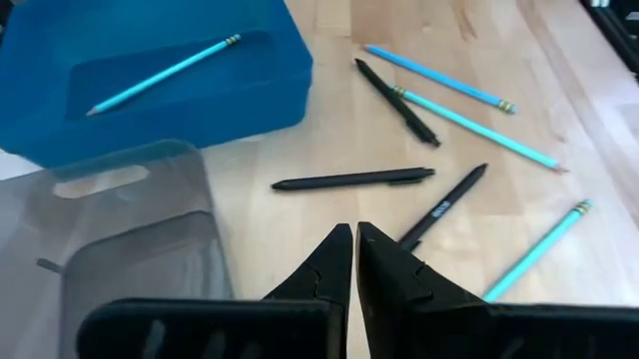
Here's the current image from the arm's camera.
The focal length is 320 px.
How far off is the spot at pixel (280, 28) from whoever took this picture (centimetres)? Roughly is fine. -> 36 cm
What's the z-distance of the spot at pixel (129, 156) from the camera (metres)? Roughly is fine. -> 0.21 m
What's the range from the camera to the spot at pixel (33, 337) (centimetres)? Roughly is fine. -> 22 cm
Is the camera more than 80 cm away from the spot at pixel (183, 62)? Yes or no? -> no
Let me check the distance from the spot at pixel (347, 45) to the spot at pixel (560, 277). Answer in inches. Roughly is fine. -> 13 in
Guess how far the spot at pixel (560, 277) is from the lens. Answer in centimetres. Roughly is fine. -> 25 cm
